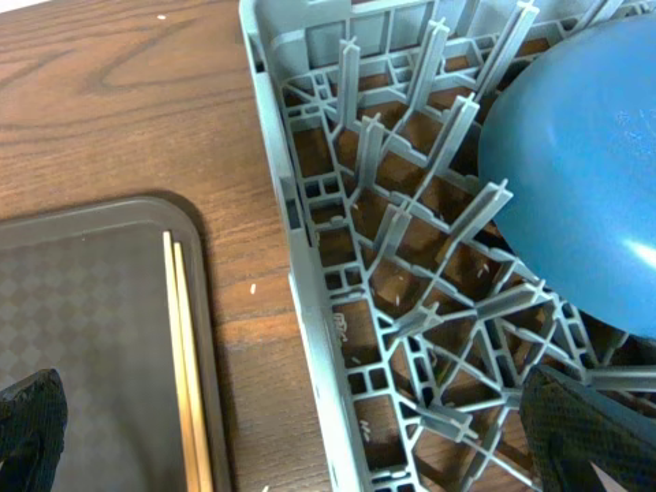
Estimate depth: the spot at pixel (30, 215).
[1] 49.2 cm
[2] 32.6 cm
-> [2] 32.6 cm
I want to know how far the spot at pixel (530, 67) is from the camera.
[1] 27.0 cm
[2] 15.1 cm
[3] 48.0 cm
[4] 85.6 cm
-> [1] 27.0 cm
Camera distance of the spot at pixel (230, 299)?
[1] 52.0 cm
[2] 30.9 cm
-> [2] 30.9 cm
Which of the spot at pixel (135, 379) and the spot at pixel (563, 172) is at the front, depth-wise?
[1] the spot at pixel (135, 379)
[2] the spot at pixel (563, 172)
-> [2] the spot at pixel (563, 172)
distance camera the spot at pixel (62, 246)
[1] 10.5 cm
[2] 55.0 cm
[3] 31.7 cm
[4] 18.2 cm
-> [3] 31.7 cm
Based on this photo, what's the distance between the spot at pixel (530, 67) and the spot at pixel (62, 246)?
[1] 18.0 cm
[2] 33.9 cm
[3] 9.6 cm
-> [2] 33.9 cm
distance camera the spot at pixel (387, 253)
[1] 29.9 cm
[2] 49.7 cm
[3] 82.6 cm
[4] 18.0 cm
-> [1] 29.9 cm
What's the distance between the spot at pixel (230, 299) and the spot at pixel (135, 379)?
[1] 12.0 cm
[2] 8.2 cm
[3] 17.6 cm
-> [2] 8.2 cm
